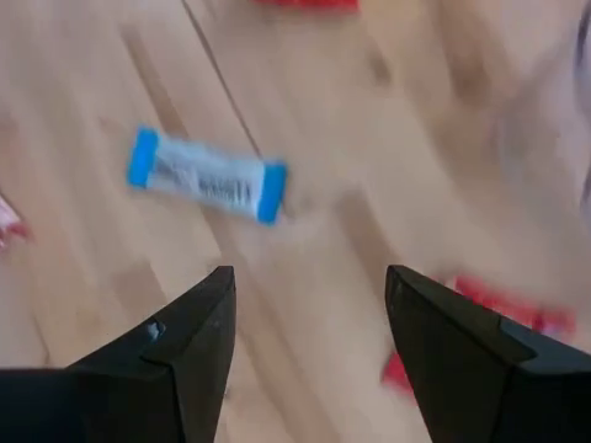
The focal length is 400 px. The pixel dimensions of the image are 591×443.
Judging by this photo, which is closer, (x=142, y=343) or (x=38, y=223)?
(x=142, y=343)

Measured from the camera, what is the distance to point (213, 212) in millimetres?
232

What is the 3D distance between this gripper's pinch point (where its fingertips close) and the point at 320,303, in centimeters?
11.7

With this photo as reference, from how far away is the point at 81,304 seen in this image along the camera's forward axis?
243mm

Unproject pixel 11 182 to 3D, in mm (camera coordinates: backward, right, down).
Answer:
(-251, -183, -25)

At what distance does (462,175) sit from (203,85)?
0.505 feet

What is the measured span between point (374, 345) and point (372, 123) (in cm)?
12.0

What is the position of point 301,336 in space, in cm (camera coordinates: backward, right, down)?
(-22.4, 0.3, 6.4)

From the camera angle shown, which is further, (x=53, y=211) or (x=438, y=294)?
(x=53, y=211)

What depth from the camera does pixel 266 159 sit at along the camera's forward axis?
22.8cm

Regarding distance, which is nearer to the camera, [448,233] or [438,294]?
[438,294]

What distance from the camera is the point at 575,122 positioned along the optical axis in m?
0.206

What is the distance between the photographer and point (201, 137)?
0.234 metres

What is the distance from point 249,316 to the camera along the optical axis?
22.8 centimetres

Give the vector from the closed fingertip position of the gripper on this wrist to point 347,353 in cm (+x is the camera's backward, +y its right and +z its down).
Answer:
(-11.1, 2.1, 5.5)

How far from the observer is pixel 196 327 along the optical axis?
0.229 feet

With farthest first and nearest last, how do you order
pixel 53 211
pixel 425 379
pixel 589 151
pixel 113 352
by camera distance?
pixel 53 211 → pixel 589 151 → pixel 425 379 → pixel 113 352

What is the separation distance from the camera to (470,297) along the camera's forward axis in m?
0.210

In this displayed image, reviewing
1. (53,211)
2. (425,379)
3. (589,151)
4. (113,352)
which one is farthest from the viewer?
(53,211)

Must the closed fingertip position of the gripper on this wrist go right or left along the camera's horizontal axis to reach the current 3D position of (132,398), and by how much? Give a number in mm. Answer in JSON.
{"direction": "left", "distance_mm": 26}

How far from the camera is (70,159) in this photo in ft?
0.805

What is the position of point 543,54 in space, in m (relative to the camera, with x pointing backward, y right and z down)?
(-0.209, 0.128, -0.086)

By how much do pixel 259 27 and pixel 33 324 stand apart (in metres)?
0.230

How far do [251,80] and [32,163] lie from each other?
150 millimetres

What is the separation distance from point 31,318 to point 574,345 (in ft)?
1.020

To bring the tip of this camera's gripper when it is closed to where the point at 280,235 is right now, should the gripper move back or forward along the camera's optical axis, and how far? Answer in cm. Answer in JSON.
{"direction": "forward", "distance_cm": 11.7}

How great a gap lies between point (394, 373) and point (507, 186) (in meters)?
0.115
